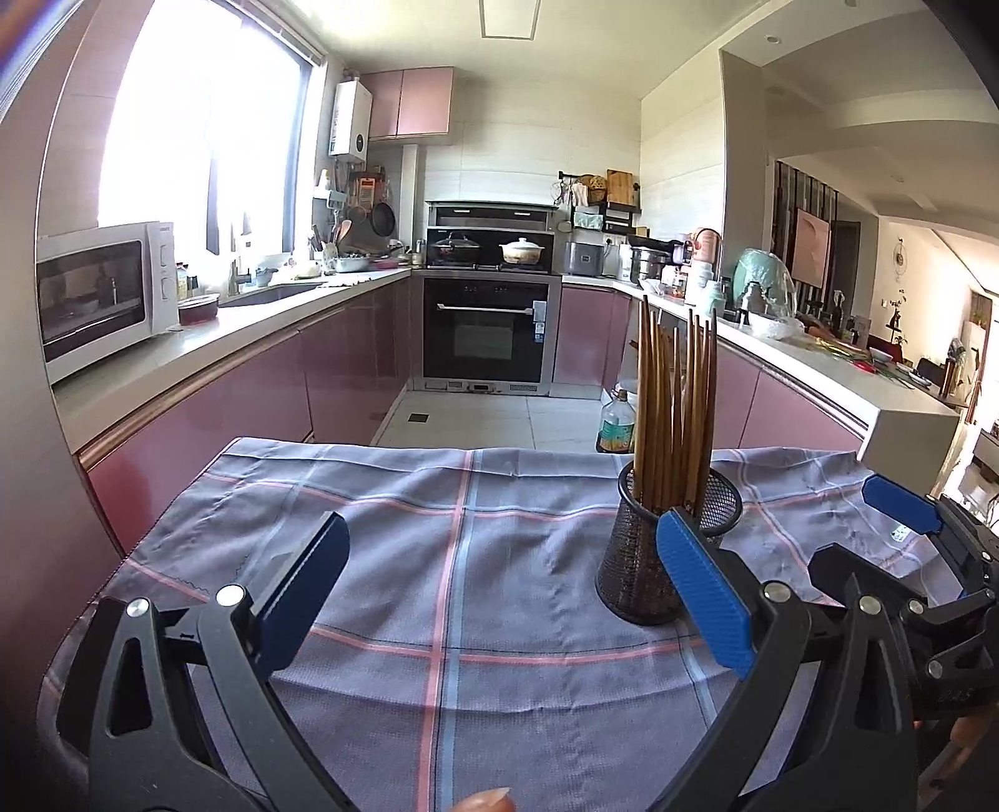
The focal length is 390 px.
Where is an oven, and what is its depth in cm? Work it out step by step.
Pixel: (484, 325)
Edge pixels: (416, 328), (554, 334)
Span in pixels = sqrt((554 - 416)^2 + (334 - 328)^2) = 138 px
Physical span: about 82.7 cm
Distance from the camera = focal length * physical span / span in pixels = 390 * 82.7 / 138 = 233.7 cm
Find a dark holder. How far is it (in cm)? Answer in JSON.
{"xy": [636, 588], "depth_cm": 22.4}
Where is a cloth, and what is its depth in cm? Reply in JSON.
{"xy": [462, 661], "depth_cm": 19.8}
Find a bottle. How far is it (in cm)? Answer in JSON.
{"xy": [615, 435], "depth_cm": 174.2}
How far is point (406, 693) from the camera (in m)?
0.171
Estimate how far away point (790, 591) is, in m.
0.060
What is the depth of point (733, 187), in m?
1.318
